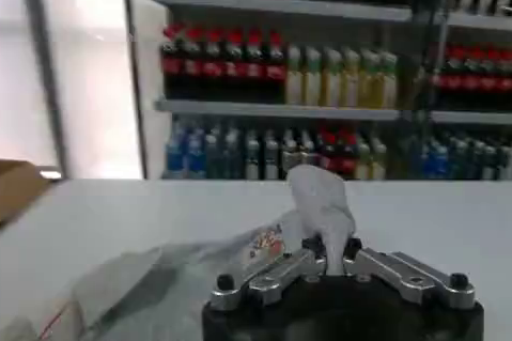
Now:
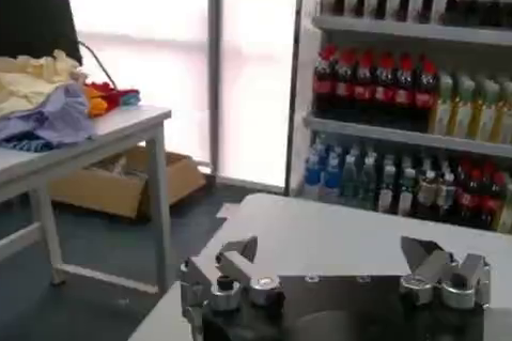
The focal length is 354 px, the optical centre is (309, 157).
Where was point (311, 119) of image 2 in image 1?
[165, 101]
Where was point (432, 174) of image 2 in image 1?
[293, 144]
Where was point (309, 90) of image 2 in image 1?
[157, 70]
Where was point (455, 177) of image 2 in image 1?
[315, 144]
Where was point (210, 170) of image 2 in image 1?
[58, 173]
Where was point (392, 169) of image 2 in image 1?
[255, 144]
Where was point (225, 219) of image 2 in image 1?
hidden
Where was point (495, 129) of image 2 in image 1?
[342, 95]
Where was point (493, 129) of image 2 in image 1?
[340, 95]
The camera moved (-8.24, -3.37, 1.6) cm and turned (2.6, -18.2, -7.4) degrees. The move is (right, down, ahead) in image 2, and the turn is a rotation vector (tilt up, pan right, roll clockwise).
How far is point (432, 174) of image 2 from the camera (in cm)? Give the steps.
In image 1: (293, 144)
Lens distortion: small
With the camera's turn undone = (293, 144) rotated by (-2.6, 18.2, 7.4) degrees = (408, 165)
Shift in x = 408 - 432 = -24 px
Pixels from centre = 408 - 309 = 99 px
Depth = (focal length · move right - pixels from centre · move ahead) / shift = (354 · (-8.24) - 99 · 1.6) / (-24) = (-2916.96 - 158.4) / (-24) = -3075.36 / (-24) = 128.1 cm
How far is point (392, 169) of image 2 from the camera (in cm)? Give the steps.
In image 1: (255, 144)
Lens distortion: small
With the camera's turn undone = (255, 144) rotated by (-2.6, 18.2, 7.4) degrees = (369, 161)
Shift in x = 369 - 392 = -23 px
Pixels from centre = 369 - 309 = 60 px
Depth = (focal length · move right - pixels from centre · move ahead) / shift = (354 · (-8.24) - 60 · 1.6) / (-23) = (-2916.96 - 96) / (-23) = -3012.96 / (-23) = 131.0 cm
